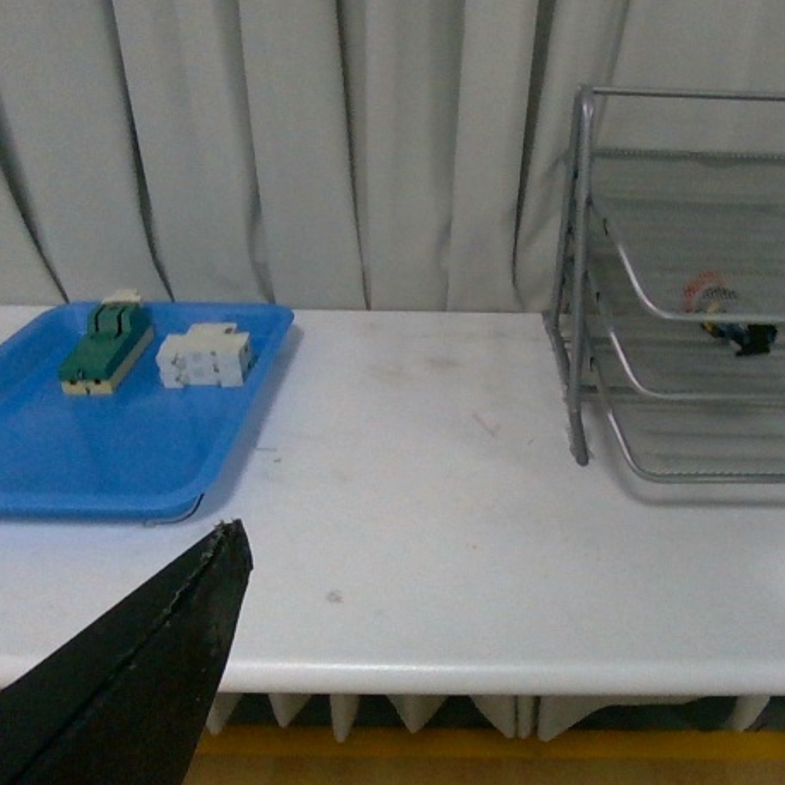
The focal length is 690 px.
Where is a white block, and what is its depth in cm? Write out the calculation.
Position in the image: (206, 354)
Edge pixels: (158, 355), (252, 355)
Size in pixels = 252 − 158 = 94 px
True size ≈ 8.0 cm
Distance from the camera = focal length × true size / size in pixels = 690 × 8.0 / 94 = 58.7 cm
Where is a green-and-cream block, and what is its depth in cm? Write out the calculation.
Position in the image: (103, 346)
Edge pixels: (85, 335), (131, 368)
Size in pixels = √((131 − 85)² + (368 − 335)²) = 57 px
True size ≈ 5.3 cm
Distance from the camera = focal length × true size / size in pixels = 690 × 5.3 / 57 = 64.2 cm
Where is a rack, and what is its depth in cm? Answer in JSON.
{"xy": [590, 310], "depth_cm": 55.0}
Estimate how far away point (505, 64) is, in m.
0.592
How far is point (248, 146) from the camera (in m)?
0.647
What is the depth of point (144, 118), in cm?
62.8
